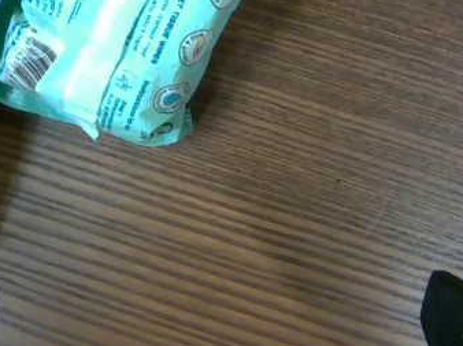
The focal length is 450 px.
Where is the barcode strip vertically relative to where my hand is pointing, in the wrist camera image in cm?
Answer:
3.0 up
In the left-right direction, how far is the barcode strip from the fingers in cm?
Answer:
5.8 left
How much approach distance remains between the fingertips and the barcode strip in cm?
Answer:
6.6
